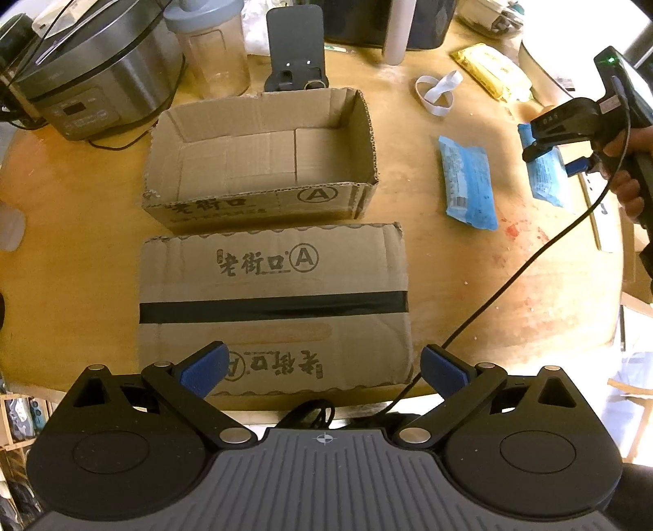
The physical width of the cardboard box at pixel 309,309 comes out to 12.8 cm.
When the blue packet at pixel 470,199 and the cardboard box at pixel 309,309 are compared by distance to the camera, the closer is the cardboard box.
